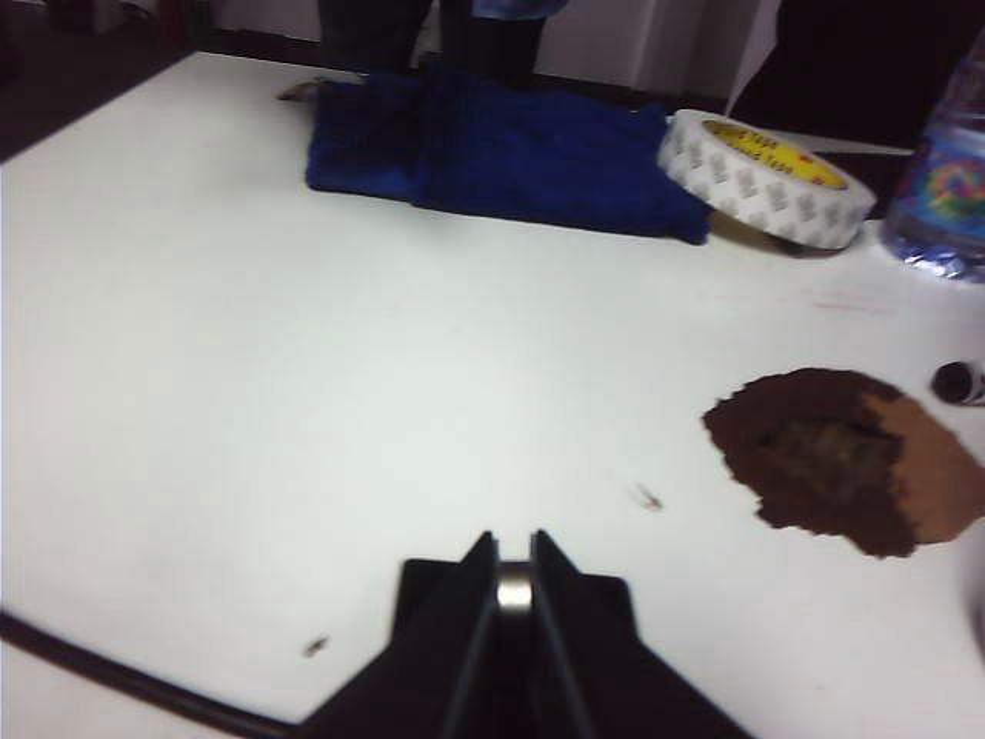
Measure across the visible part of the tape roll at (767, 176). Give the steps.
Real span ≈ 11.4 cm
Edges: (665, 135), (862, 228)
Span in pixels = √((862 - 665)² + (228 - 135)²) = 218 px
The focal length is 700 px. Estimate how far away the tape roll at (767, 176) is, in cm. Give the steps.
Distance = focal length × real span / span in pixels = 700 × 11.4 / 218 = 36.6 cm
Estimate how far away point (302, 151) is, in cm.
39.5
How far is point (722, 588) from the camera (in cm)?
19.2
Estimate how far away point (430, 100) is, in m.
0.415
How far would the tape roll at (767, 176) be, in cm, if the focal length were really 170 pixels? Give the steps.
Distance = focal length × real span / span in pixels = 170 × 11.4 / 218 = 8.9 cm
